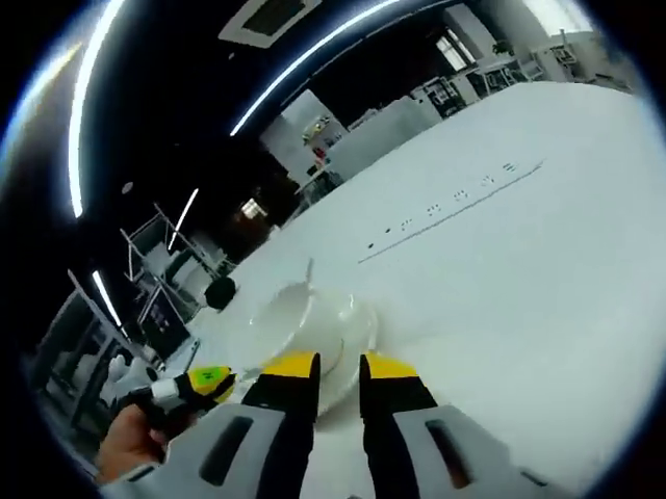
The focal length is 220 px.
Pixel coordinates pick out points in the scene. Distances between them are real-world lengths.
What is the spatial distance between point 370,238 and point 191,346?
664mm

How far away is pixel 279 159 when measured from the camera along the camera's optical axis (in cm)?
518.5

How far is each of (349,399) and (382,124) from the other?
91.0cm

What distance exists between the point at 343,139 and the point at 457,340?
91.1 centimetres

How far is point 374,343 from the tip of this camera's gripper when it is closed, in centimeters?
5.0

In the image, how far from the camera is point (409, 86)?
3624mm

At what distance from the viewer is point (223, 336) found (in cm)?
47.7

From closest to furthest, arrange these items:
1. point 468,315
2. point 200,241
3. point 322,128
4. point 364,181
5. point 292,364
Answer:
1. point 292,364
2. point 468,315
3. point 364,181
4. point 322,128
5. point 200,241

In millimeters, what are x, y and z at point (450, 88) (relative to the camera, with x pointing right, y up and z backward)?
(2411, 3496, -3312)

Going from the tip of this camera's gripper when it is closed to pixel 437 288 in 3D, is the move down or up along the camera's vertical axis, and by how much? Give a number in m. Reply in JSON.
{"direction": "up", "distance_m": 0.021}

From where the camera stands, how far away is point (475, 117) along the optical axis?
0.44 meters

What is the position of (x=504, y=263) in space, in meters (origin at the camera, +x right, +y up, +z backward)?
(0.138, -0.011, -0.144)

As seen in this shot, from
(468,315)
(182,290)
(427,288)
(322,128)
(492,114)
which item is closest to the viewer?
(468,315)

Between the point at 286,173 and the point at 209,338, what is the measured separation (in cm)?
542.9

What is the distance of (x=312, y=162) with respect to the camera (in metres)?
5.01

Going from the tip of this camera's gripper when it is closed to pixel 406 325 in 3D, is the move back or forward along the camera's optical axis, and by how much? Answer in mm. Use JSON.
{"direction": "forward", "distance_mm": 49}

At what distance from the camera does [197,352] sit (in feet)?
1.76

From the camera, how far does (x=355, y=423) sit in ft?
0.42

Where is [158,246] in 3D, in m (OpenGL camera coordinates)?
(-2.307, 0.049, -2.132)

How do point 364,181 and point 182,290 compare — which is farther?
point 182,290

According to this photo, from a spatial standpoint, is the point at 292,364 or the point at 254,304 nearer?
the point at 292,364

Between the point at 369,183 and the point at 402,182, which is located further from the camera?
the point at 369,183

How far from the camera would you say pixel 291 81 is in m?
3.38

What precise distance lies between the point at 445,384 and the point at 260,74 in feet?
11.92

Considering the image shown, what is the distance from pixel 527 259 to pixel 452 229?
105mm

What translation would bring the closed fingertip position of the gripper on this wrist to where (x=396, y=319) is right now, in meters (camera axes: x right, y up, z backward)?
(0.042, -0.008, -0.062)

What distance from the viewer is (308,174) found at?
17.159 feet
